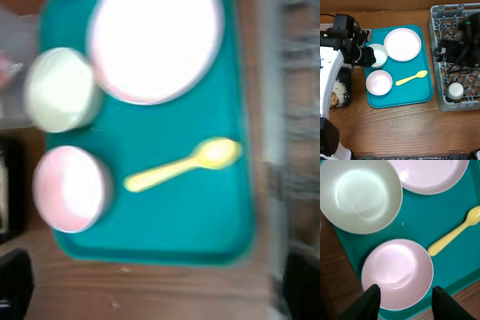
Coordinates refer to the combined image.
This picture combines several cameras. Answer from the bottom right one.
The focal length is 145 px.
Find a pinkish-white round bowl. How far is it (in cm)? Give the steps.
Location: (397, 270)
Edge pixels: (374, 249), (421, 298)
Apparent size = sqrt((421 - 374)^2 + (298 - 249)^2) = 68 px
True size ≈ 11.8 cm
Depth = focal length * true size / apparent size = 145 * 11.8 / 68 = 25.2 cm
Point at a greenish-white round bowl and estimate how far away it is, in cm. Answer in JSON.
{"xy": [357, 196], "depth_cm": 24.2}
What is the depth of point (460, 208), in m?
0.306
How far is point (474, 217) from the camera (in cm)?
30.6
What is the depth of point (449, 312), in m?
0.061
